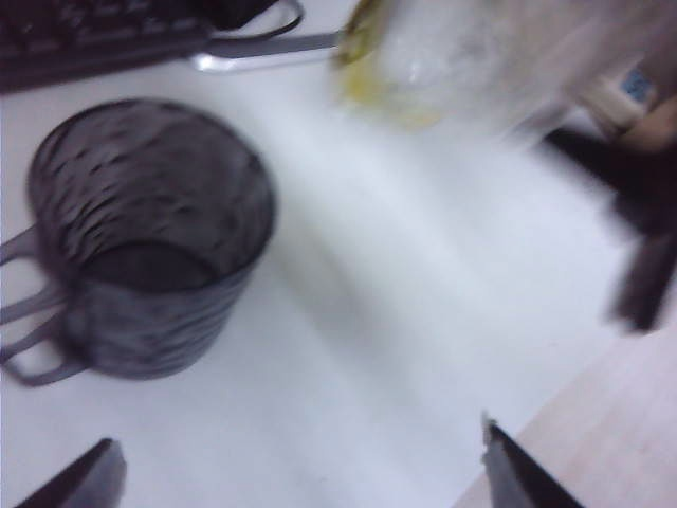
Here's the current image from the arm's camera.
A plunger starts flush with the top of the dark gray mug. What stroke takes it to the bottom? 9 centimeters
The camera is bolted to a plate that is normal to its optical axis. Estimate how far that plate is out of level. 37°
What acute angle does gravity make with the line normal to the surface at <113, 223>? 86°
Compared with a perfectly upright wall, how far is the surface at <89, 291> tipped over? 0°
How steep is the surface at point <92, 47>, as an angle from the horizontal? 40°
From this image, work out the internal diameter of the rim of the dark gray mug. 8 centimeters
